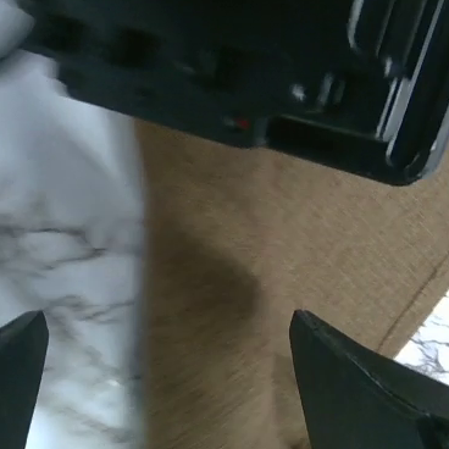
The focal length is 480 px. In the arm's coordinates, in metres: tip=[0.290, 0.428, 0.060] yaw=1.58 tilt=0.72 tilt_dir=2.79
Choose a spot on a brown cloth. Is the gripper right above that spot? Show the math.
Brown cloth: at (260, 233)
Going straight down, the gripper lands at: (146, 298)
Offset right in the image ≈ 0.043 m
Offset up in the image ≈ 0.023 m
Image right, in the arm's axes = (cos(yaw), sin(yaw)) = (cos(1.58), sin(1.58)) = (-0.009, 1.000)
Image up, in the arm's axes = (-sin(yaw), cos(yaw)) = (-1.000, -0.009)
Move = offset right × image right + offset up × image up = 0.043 × (-0.009, 1.000) + 0.023 × (-1.000, -0.009) = (-0.023, 0.043) m
Goal = tip + move = (0.290, 0.428) + (-0.023, 0.043) = (0.267, 0.471) m
Distance to move = √((-0.023)² + 0.043²) = 0.049 m
Lined up (within 0.02 m)? 0.049 ≥ 0.02, so no
